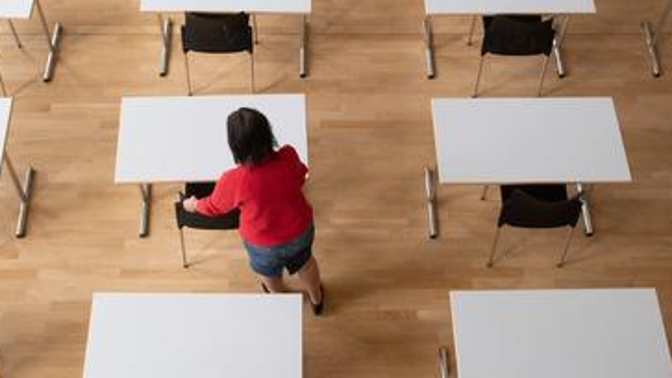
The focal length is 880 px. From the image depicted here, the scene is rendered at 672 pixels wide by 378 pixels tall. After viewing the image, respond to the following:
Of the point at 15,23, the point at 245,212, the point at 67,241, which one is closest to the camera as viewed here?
the point at 245,212

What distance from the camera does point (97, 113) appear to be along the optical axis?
5.06 metres

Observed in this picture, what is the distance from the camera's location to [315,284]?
4277 mm

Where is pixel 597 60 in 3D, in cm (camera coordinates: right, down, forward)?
(158, -78, 553)

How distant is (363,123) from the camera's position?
5147mm

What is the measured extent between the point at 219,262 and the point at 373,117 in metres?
1.29

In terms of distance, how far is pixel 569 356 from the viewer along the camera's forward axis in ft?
12.0

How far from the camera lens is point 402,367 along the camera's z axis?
14.2 ft

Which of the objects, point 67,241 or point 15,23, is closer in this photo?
point 67,241

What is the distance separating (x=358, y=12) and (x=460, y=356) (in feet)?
8.98

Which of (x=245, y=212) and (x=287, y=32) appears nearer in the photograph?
(x=245, y=212)

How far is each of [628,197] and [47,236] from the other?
125 inches

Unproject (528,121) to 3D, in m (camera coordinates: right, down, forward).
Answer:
(0.93, -0.33, 4.37)

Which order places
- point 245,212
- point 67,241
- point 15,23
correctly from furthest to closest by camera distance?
point 15,23 → point 67,241 → point 245,212

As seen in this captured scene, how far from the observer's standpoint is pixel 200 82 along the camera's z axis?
17.2 ft

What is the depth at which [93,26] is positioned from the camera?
5.44m

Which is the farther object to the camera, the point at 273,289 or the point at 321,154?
the point at 321,154

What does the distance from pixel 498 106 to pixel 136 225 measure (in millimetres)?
1982

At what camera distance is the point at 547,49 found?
16.1ft

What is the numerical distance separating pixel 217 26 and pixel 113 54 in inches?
39.4

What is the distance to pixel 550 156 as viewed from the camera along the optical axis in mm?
4287

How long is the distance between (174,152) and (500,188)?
1683 mm

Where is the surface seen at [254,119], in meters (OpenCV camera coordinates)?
(-0.31, -0.26, 3.28)
